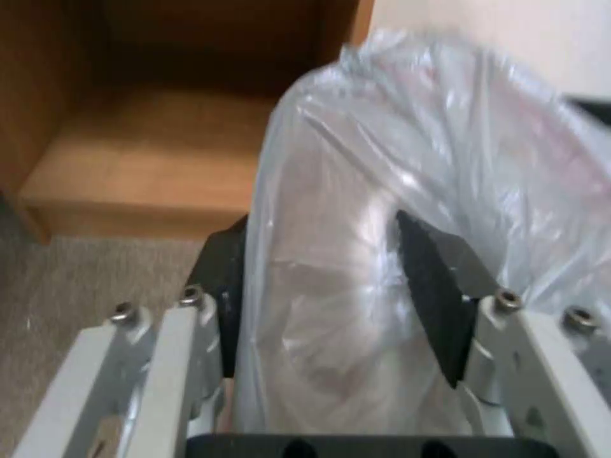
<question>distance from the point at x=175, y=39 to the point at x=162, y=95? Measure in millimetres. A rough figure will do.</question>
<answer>111</answer>
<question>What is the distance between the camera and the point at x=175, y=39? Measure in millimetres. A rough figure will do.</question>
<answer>545</answer>
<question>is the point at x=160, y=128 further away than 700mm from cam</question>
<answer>no</answer>
